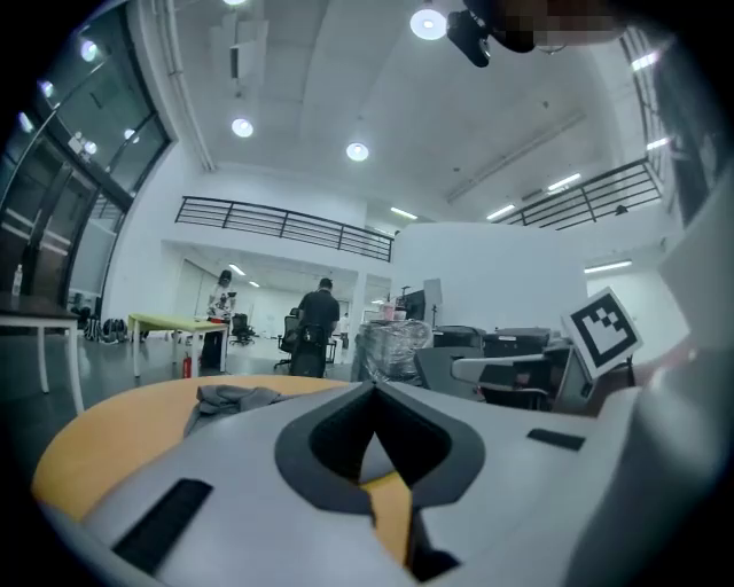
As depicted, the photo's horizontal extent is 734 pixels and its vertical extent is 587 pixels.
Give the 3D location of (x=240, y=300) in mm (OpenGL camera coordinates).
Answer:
(-5363, -217, -6190)

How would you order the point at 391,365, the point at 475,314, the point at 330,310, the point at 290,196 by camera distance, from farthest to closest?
the point at 290,196, the point at 475,314, the point at 330,310, the point at 391,365

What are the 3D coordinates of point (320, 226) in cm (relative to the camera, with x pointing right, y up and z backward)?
(-128.8, 179.5, -422.2)

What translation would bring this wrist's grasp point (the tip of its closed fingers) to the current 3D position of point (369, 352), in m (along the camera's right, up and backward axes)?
(-0.012, -0.399, -1.229)

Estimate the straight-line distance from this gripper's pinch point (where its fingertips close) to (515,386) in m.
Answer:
0.134

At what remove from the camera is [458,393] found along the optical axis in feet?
2.160

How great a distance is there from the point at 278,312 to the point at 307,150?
19.547 ft

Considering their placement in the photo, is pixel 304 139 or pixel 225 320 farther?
pixel 304 139

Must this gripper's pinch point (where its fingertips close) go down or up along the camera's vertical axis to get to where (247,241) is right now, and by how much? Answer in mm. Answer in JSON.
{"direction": "up", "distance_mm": 1327}

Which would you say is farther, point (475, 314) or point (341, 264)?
point (341, 264)

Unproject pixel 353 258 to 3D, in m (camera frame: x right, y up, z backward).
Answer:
(-0.423, 0.951, -4.360)

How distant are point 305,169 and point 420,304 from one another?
4.941 metres

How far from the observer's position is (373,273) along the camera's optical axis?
4495mm

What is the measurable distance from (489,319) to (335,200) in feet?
15.681

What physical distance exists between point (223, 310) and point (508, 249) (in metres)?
4.289

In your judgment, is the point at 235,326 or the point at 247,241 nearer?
the point at 247,241

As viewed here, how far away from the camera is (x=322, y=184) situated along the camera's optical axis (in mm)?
4487

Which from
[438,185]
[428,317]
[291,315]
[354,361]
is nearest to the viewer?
[354,361]

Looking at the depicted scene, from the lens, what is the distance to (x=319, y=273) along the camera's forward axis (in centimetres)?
470.6

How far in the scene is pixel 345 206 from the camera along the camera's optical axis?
4.704 metres

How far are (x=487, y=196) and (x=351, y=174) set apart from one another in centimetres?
490.6

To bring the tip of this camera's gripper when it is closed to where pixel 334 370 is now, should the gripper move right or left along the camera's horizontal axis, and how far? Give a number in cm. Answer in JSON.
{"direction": "left", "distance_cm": 75.7}

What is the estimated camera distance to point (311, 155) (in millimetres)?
4048

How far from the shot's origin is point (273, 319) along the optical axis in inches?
260.99

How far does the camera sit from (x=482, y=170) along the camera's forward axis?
13.684ft

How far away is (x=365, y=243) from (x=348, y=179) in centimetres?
231.7

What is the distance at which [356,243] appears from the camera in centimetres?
463.0
